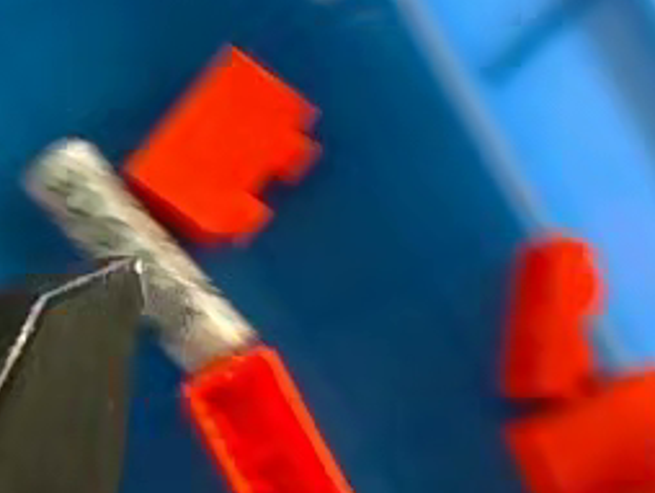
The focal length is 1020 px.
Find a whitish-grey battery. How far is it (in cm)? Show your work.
Pixel: (73, 181)
Edge pixels: (45, 150), (222, 355)
Size in the image = sqrt((222 - 45)**2 + (355 - 150)**2) = 271 px
Real size ~ 4.7 cm
Distance from the camera = focal length * real size / size in the image = 1020 * 4.7 / 271 = 17.7 cm
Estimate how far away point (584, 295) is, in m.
0.202
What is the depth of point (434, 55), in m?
0.211
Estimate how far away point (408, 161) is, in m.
0.206
